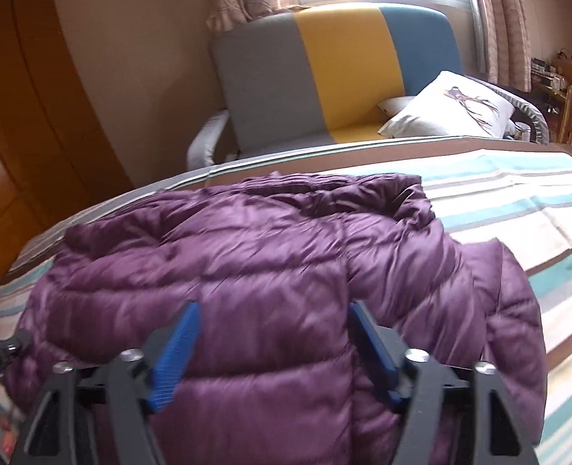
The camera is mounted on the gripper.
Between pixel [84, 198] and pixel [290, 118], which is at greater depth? Pixel [84, 198], it's more distant.
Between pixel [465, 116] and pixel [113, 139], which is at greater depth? Pixel [113, 139], it's more distant.
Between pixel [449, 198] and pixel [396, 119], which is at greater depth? Pixel [396, 119], it's more distant.
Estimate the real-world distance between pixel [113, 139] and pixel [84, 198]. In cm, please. Best guess: 47.2 cm.
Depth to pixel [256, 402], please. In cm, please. Looks like 11.3 cm.
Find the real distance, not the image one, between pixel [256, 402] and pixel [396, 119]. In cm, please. Around 69.8 cm, point to point.
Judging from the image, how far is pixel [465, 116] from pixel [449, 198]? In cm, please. Around 48.7 cm.
